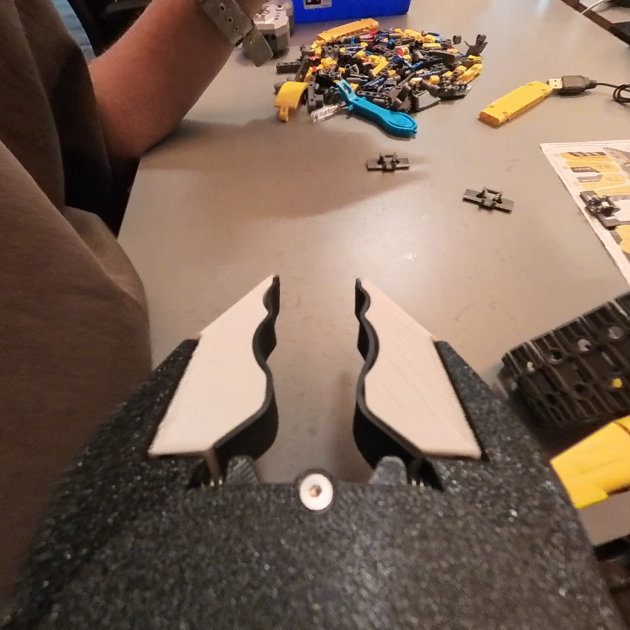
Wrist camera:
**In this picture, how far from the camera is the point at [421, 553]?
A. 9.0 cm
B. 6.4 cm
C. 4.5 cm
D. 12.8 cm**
C.

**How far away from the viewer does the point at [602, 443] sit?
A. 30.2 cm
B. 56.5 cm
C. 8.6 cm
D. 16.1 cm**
C.

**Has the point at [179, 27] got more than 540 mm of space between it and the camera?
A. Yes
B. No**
B.

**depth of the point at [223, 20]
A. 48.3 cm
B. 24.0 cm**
B.

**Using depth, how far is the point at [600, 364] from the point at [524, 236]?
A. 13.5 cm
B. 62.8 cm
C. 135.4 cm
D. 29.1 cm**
A.

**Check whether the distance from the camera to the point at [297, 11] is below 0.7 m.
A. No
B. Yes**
B.

